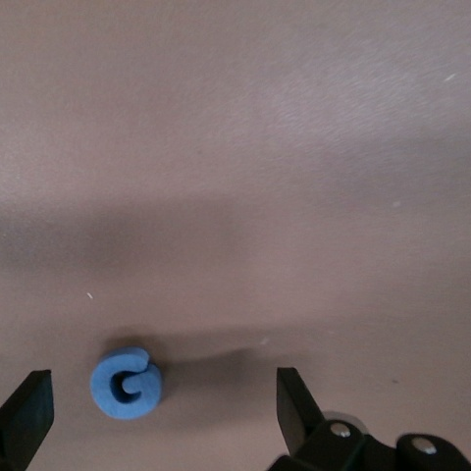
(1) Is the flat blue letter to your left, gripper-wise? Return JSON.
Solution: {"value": true}
